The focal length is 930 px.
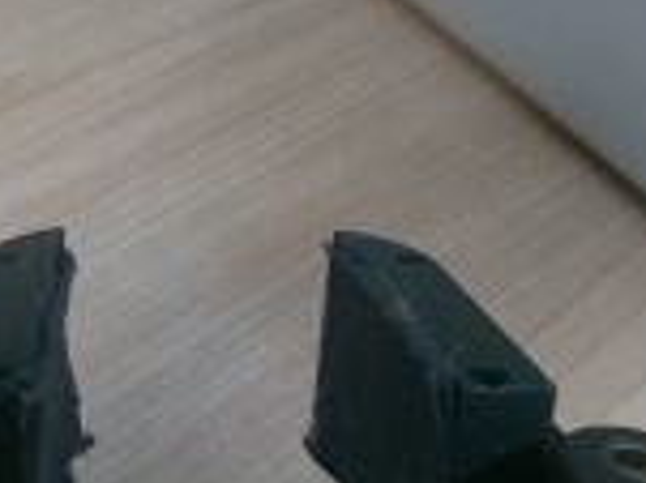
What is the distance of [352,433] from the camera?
3.82 inches

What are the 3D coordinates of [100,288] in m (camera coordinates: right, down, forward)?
(-0.039, 0.008, 0.159)

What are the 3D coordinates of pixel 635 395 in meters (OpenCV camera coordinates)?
(0.049, 0.025, 0.163)

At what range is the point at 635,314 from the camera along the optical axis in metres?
0.173

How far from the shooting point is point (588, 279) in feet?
0.574

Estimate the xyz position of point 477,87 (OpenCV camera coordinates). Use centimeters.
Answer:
(2.9, -3.1, 19.9)

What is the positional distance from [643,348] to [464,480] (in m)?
0.097

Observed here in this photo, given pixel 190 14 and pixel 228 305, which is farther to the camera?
pixel 190 14

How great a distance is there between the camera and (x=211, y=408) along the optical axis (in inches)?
5.90

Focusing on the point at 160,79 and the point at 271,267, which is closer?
the point at 271,267

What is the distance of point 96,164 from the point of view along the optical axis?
0.175m

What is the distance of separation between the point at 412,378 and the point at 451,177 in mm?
104

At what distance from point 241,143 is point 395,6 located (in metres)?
0.051

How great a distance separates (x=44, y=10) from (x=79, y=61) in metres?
0.018

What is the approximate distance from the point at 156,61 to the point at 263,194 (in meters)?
0.040

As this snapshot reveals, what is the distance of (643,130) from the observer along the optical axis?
0.175 m

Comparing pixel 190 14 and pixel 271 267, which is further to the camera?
pixel 190 14

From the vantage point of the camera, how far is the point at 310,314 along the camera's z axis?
0.534 feet

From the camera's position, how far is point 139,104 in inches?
7.25

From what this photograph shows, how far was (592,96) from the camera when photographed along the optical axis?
18.0cm
